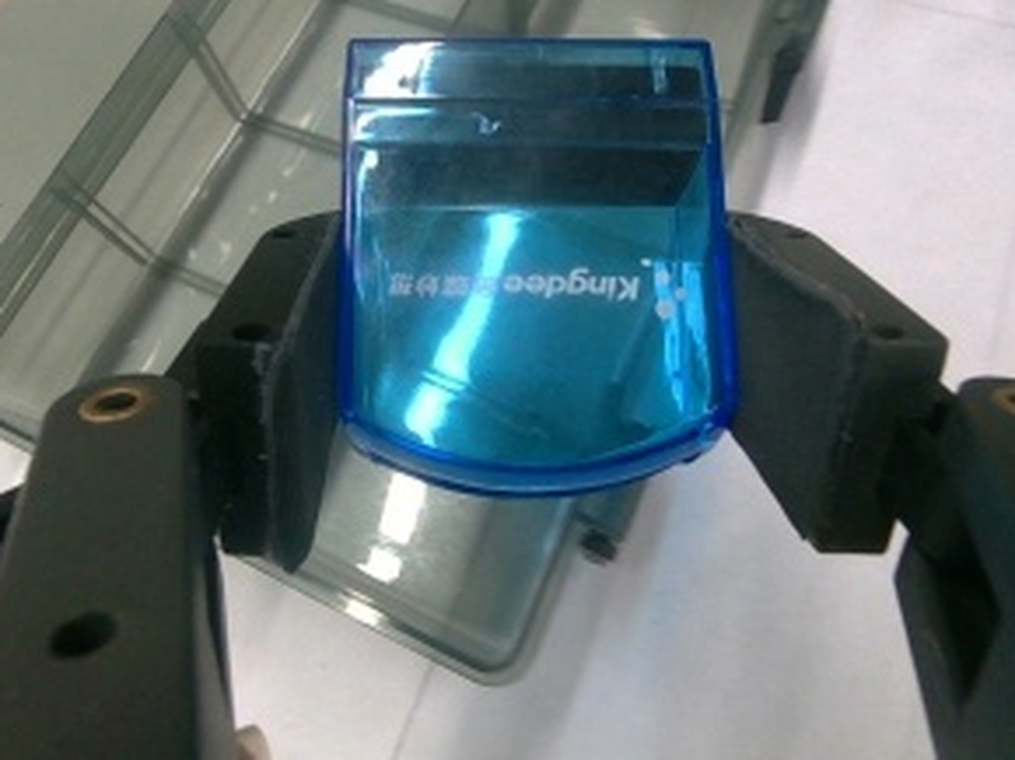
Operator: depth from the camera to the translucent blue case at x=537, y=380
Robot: Looks like 9.7 centimetres.
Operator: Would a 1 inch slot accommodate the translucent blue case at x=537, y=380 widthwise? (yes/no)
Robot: No.
